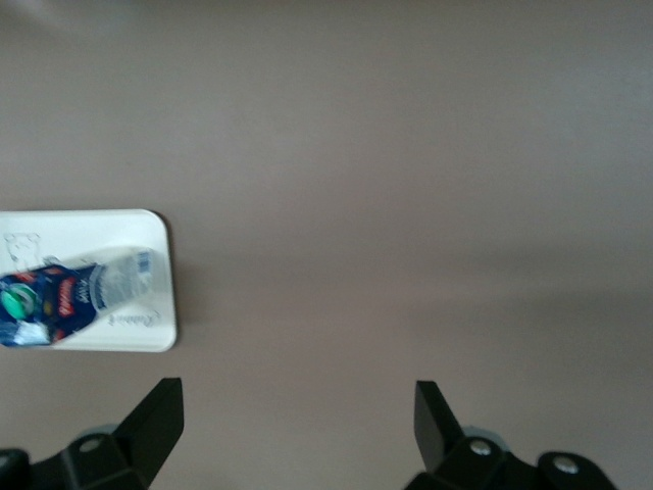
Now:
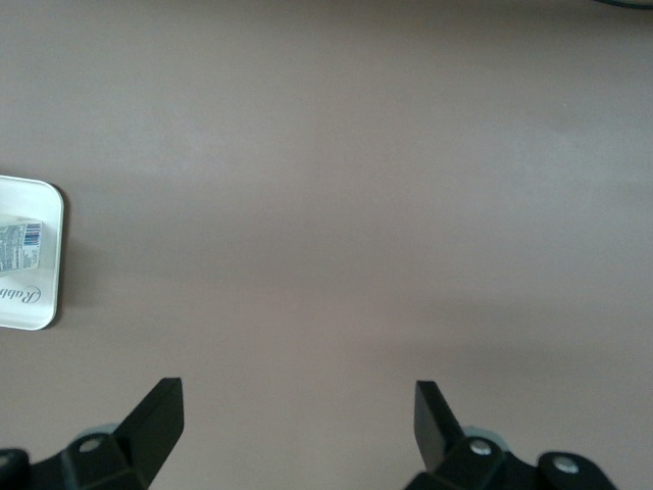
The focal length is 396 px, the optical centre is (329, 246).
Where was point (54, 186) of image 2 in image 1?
[154, 212]
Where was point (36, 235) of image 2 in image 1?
[146, 262]
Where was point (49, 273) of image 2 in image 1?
[164, 295]
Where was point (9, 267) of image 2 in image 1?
[130, 296]
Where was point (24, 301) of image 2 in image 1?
[147, 325]
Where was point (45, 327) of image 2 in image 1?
[169, 347]
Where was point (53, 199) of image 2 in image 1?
[156, 225]
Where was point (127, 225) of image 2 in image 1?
[226, 238]
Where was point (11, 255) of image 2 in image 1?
[130, 284]
